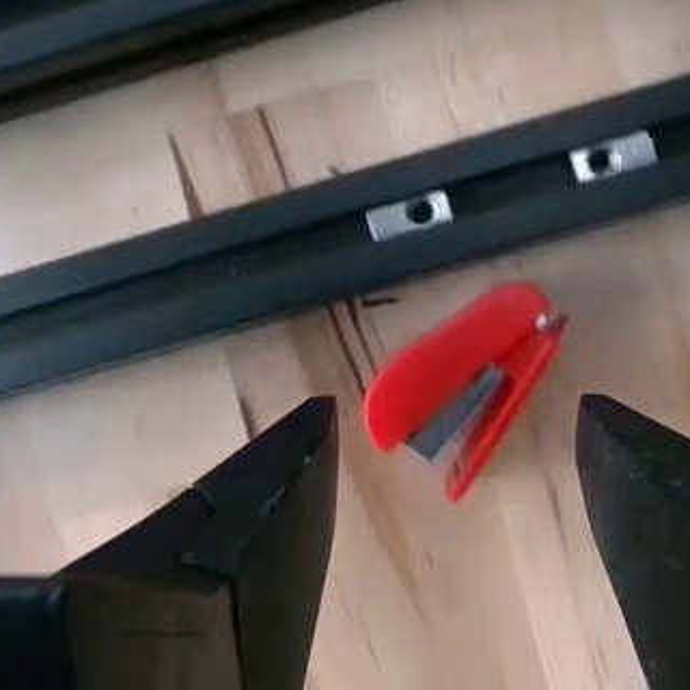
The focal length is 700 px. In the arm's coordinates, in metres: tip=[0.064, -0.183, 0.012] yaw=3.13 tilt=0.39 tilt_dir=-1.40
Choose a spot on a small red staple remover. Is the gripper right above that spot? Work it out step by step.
Small red staple remover: pixel (447, 395)
Spot straight below the gripper: (467, 408)
Gap right in the image ≈ -0.004 m
Gap up in the image ≈ 0.002 m
Image right, in the arm's axes = (cos(yaw), sin(yaw)) = (cos(3.13), sin(3.13)) = (-1.000, 0.012)
Image up, in the arm's axes = (-sin(yaw), cos(yaw)) = (-0.012, -1.000)
Move = gap right × image right + gap up × image up = -0.004 × (-1.000, 0.012) + 0.002 × (-0.012, -1.000) = (0.004, -0.002) m
Goal = tip + move = (0.064, -0.183) + (0.004, -0.002) = (0.068, -0.185) m
Distance to move = √(0.004² + (-0.002)²) = 0.004 m
Lined up (within 0.02 m)? 0.004 < 0.02, so yes
